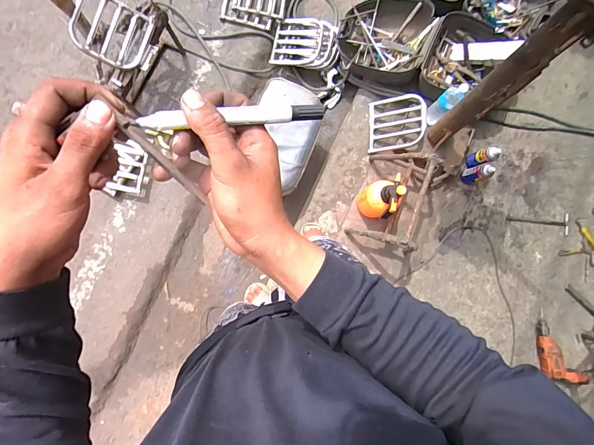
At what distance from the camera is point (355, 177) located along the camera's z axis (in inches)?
60.16

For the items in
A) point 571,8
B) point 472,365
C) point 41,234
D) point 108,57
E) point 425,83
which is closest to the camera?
point 41,234

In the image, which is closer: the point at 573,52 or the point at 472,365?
the point at 472,365

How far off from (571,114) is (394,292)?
6.168 ft

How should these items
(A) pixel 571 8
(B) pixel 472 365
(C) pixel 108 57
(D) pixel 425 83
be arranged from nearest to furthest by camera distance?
(B) pixel 472 365
(A) pixel 571 8
(C) pixel 108 57
(D) pixel 425 83

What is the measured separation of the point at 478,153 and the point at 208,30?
1348 millimetres

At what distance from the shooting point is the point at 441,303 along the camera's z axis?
149.9 cm

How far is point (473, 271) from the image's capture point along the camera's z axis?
1510 mm

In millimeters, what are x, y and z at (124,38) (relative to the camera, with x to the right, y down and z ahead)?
(-655, -698, 1294)

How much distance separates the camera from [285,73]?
5.527 feet

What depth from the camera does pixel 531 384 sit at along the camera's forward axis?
26.5 cm

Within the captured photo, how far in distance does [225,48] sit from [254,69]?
161 millimetres

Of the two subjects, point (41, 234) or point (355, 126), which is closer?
point (41, 234)

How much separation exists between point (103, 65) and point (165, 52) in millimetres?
345

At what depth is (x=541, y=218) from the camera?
153.3 cm

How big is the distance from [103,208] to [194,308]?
23.20 inches

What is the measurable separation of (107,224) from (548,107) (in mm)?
2079

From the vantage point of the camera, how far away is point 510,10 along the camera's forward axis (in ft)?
5.169

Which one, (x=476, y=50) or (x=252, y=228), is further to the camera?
(x=476, y=50)

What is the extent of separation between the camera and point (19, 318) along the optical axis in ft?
0.804

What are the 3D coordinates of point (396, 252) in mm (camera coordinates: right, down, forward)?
(441, 131, 1509)

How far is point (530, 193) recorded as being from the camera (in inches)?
61.52

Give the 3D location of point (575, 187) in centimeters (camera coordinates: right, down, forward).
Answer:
(127.4, -16.0, 156.5)
